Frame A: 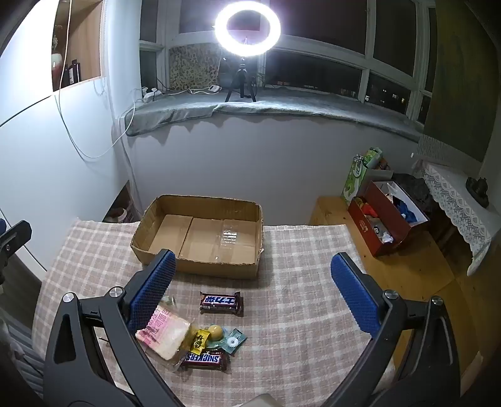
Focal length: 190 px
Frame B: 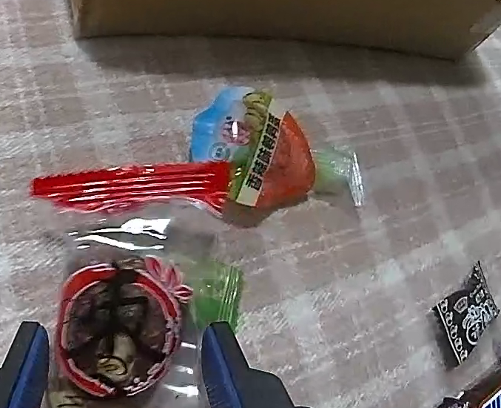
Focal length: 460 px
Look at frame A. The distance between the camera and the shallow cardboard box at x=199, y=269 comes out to 33.3 cm.
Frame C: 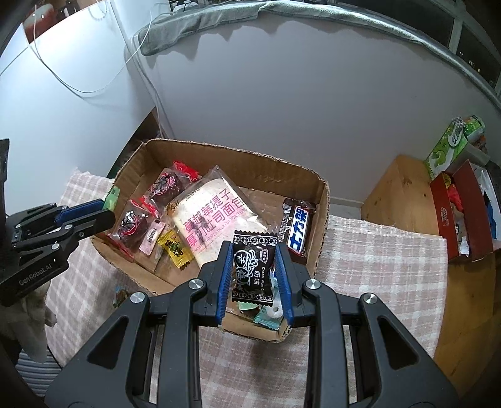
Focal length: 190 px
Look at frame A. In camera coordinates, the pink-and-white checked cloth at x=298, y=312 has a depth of 30.0 cm.
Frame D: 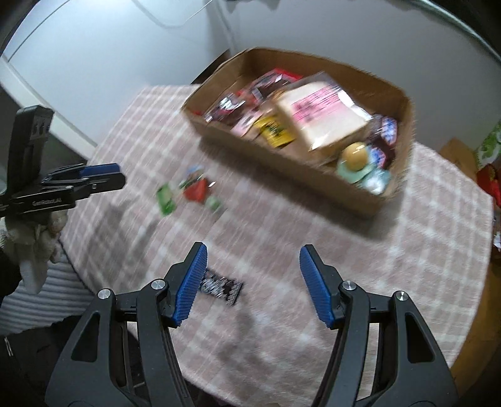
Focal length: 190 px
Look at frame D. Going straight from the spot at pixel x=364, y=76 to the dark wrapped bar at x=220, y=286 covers 30.8 cm.
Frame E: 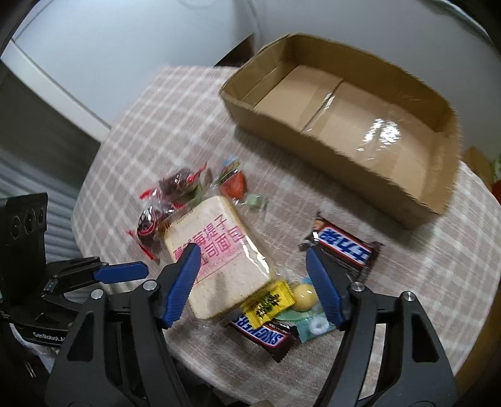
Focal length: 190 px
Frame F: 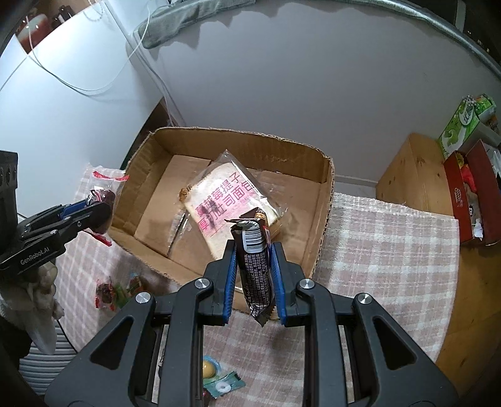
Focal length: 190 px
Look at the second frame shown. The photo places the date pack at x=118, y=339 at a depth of 10.2 cm.
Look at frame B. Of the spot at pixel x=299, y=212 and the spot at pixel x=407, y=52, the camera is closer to the spot at pixel x=299, y=212.
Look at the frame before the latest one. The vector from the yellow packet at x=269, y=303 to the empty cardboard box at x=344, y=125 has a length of 21.2 cm.
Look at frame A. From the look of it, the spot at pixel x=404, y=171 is 90.3 cm from the camera.
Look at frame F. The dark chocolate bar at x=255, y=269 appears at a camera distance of 10.5 cm.
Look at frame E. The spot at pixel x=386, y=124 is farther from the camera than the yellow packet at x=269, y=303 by 4.1 cm.
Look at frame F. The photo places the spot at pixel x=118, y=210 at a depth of 22.8 cm.
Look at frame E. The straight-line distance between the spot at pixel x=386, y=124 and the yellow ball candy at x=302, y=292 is 22.3 cm.
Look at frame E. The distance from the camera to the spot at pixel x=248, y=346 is 15.6 cm.
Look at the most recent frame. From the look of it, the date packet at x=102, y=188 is 15.7 cm from the camera.
